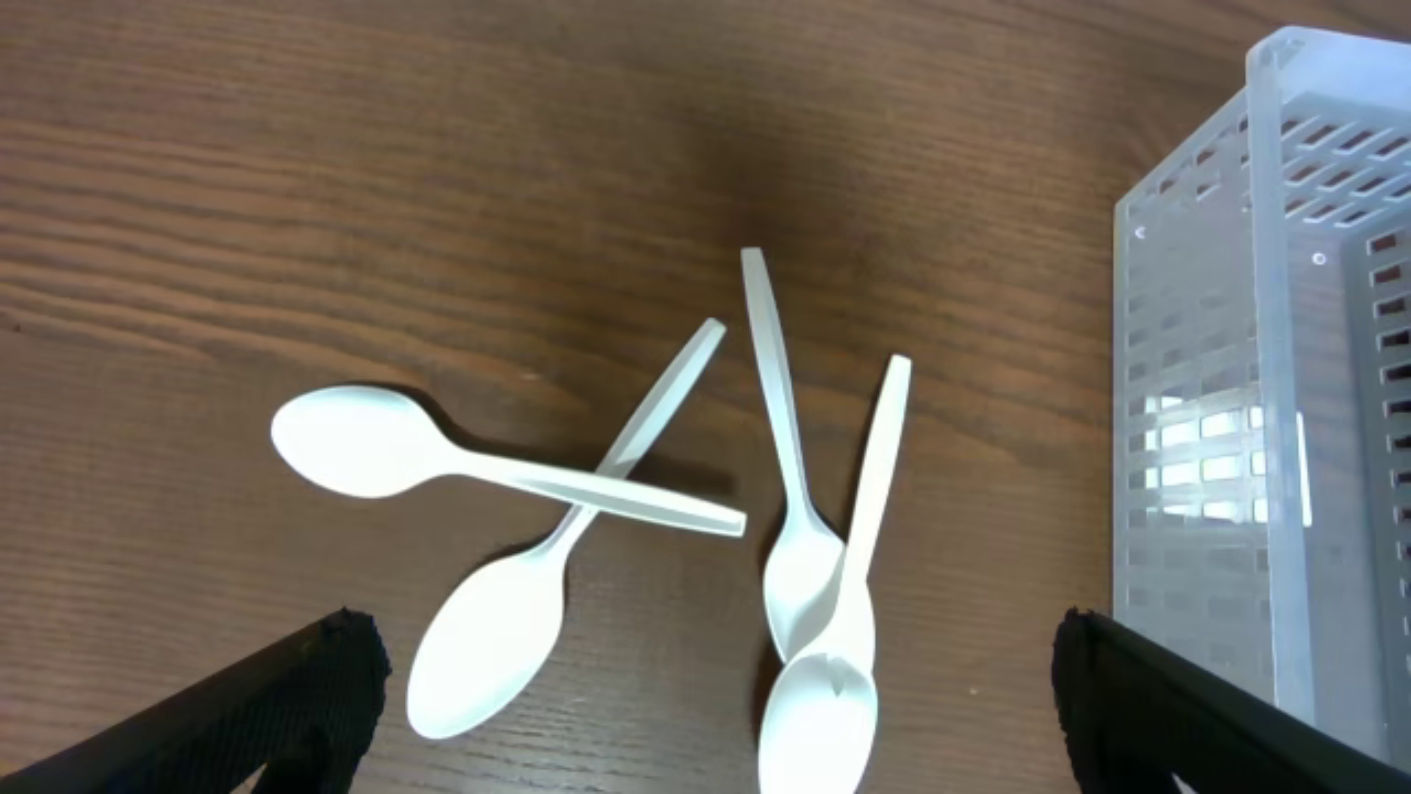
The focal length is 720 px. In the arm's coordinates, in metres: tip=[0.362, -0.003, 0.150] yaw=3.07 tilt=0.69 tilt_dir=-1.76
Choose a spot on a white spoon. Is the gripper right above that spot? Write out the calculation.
White spoon: pixel (492, 631)
Going straight down, the gripper lands at: (662, 596)
Error right in the image ~ -0.055 m
Error up in the image ~ -0.011 m
Image right, in the arm's axes = (cos(yaw), sin(yaw)) = (cos(3.07), sin(3.07)) = (-0.997, 0.072)
Image up, in the arm's axes = (-sin(yaw), cos(yaw)) = (-0.072, -0.997)
Move = error right * image right + error up * image up = -0.055 * (-0.997, 0.072) + (-0.011) * (-0.072, -0.997) = (0.056, 0.007) m
Goal = tip + move = (0.362, -0.003) + (0.056, 0.007) = (0.418, 0.004) m
Length of the move = sqrt(0.056**2 + 0.007**2) = 0.056 m
Lined up (within 0.02 m)? 0.056 >= 0.02, so no
